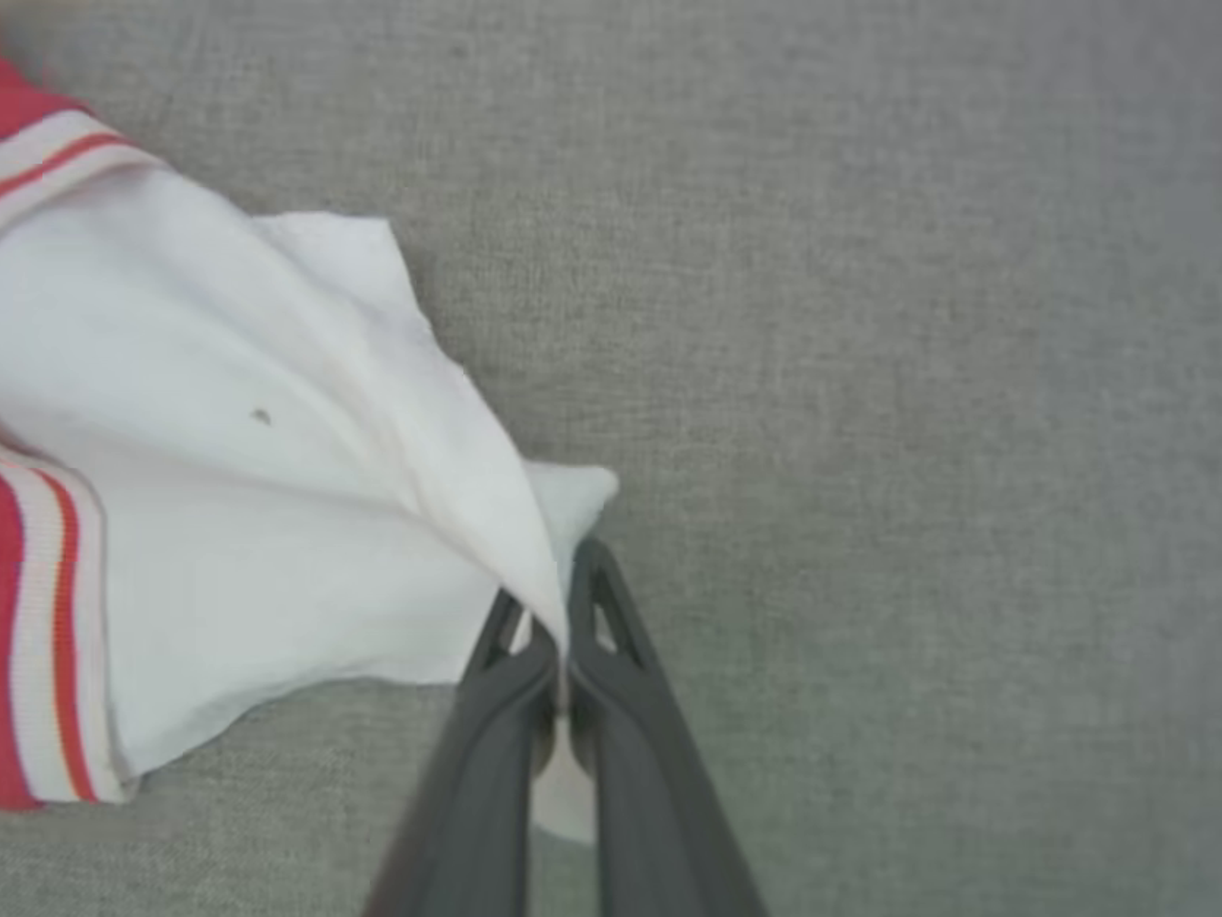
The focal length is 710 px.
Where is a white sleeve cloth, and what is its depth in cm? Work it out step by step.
Position in the image: (202, 356)
Opposite edges: (185, 179), (391, 679)
Size in pixels = sqrt((391 - 185)^2 + (679 - 179)^2) = 541 px
Real size: about 9.7 cm
Depth = focal length * real size / size in pixels = 710 * 9.7 / 541 = 12.7 cm
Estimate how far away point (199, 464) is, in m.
0.121
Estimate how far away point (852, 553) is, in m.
0.139
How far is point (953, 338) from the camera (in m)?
0.144
